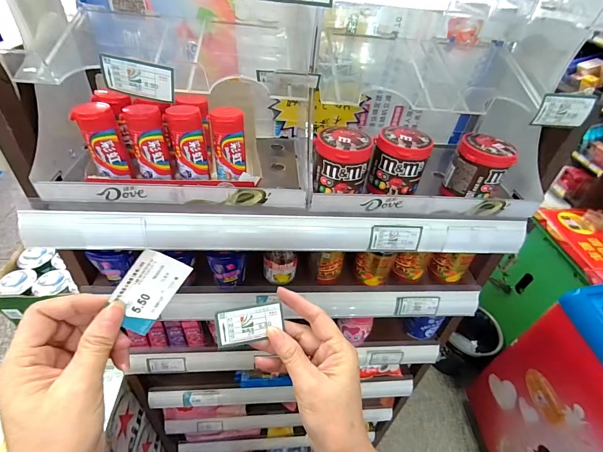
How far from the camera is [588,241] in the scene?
1.159 meters

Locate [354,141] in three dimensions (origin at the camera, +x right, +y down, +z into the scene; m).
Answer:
(0.059, -0.094, 0.356)

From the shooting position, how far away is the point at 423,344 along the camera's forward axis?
621mm

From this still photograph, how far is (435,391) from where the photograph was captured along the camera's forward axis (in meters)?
1.486

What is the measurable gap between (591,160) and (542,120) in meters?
1.194

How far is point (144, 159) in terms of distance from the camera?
34.7cm

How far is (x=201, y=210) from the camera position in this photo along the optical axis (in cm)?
37.4

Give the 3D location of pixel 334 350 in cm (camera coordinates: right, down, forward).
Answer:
(3.0, 11.2, 28.8)

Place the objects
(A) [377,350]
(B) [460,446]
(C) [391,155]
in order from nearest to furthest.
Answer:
(C) [391,155]
(A) [377,350]
(B) [460,446]

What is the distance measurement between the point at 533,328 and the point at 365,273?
923mm

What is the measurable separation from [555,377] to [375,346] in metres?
0.755

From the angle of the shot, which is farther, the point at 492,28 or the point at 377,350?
the point at 377,350

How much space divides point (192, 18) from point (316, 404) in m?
0.470

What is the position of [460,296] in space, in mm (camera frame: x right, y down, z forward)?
(251, 111, 507)

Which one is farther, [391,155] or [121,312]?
[391,155]

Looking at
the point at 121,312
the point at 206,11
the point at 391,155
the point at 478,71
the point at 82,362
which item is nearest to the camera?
the point at 82,362

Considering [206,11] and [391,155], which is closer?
[391,155]

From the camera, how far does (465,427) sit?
1.406m

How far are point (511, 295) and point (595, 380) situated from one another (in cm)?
59.3

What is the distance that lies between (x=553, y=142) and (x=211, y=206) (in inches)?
16.37

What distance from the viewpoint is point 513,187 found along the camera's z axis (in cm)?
44.3

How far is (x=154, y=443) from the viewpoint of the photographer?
808 mm

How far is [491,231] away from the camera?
0.402 m
